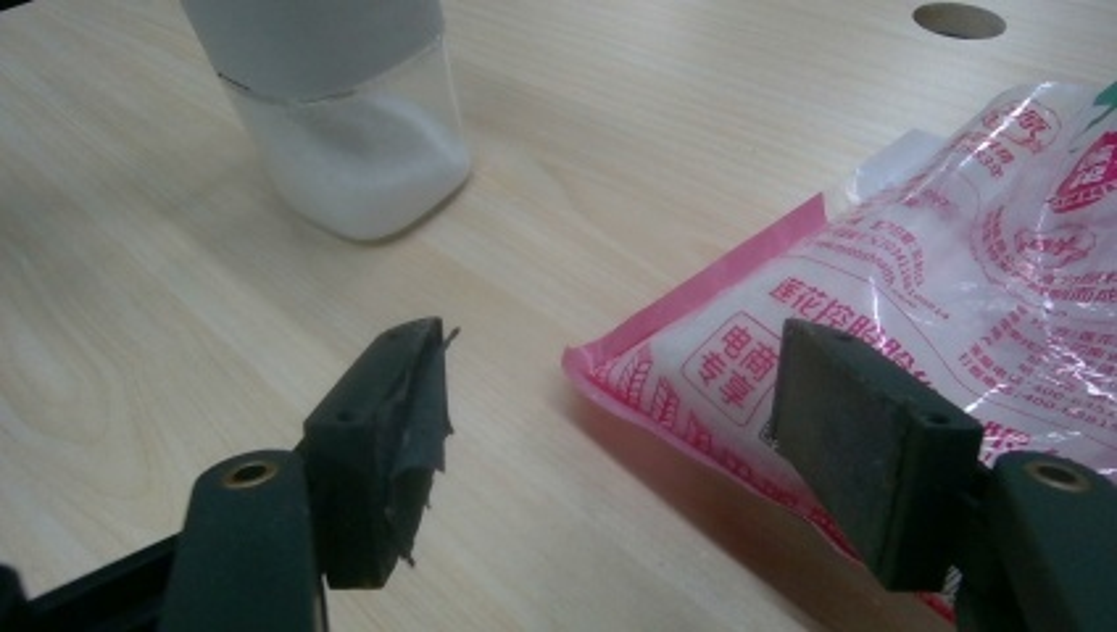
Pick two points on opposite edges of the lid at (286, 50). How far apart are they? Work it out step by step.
Real size ≈ 6.8 cm
Edges: (206, 50), (420, 50)
Size in pixels = 420 - 206 = 214 px
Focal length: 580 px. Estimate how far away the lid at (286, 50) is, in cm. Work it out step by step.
Distance = focal length * real size / size in pixels = 580 * 6.8 / 214 = 18.4 cm
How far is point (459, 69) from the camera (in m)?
0.329
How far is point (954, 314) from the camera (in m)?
0.134
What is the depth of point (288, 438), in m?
0.183
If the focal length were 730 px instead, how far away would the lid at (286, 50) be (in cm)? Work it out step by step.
Distance = focal length * real size / size in pixels = 730 * 6.8 / 214 = 23.2 cm
